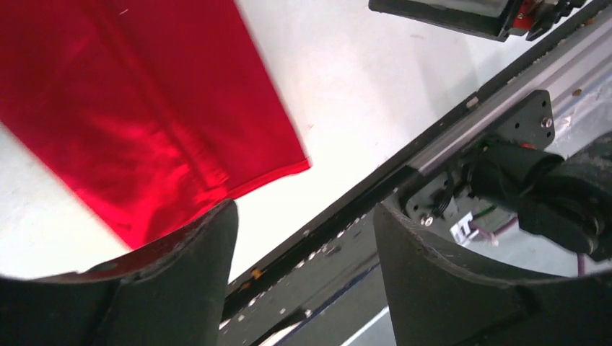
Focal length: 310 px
Please say distance from gripper finger tip until the cloth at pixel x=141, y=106.
13.0 centimetres
